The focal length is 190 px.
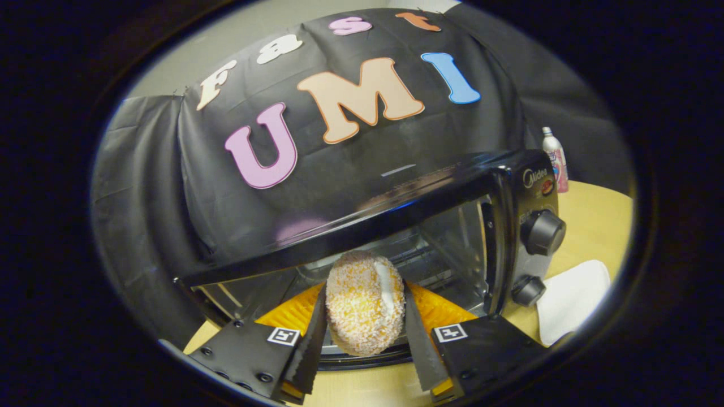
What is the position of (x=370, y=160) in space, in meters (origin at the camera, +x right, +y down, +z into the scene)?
(0.012, -0.177, 0.552)

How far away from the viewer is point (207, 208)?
0.586m

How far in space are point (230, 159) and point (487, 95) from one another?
104.4cm

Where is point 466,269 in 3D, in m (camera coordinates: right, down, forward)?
(0.097, 0.065, 0.152)

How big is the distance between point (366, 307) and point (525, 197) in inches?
4.68

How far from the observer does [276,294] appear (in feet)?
0.719

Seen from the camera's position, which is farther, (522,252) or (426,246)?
(426,246)

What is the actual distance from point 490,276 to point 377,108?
22.89 inches

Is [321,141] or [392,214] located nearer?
[392,214]

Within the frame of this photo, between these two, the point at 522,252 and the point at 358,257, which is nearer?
the point at 522,252

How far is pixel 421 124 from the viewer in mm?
514

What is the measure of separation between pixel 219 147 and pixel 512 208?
0.882 meters

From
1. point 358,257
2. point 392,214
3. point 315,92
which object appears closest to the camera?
point 392,214

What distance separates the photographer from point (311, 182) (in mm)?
576

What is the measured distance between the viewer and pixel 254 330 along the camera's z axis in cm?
5.6

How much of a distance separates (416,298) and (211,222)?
86.9 cm

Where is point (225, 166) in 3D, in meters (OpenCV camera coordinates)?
(-0.556, -0.203, 0.559)

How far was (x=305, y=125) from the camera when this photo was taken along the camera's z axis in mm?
519

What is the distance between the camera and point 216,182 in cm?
57.1

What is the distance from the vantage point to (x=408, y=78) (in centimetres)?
46.2

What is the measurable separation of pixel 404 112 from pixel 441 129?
0.137m

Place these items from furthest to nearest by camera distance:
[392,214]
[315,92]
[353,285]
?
1. [315,92]
2. [353,285]
3. [392,214]

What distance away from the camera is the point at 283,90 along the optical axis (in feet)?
1.572
